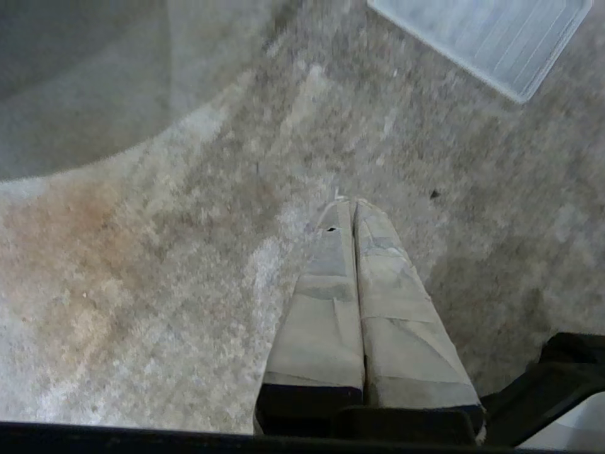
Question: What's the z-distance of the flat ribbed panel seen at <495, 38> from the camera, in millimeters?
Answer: About 564 millimeters

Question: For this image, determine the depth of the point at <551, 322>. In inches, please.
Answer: About 21.9 inches

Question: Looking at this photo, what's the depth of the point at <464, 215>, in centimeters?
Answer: About 56.4 centimeters

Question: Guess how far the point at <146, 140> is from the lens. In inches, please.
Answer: About 23.1 inches

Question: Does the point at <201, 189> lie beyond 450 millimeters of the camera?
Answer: Yes

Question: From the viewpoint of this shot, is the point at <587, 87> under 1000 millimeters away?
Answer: Yes

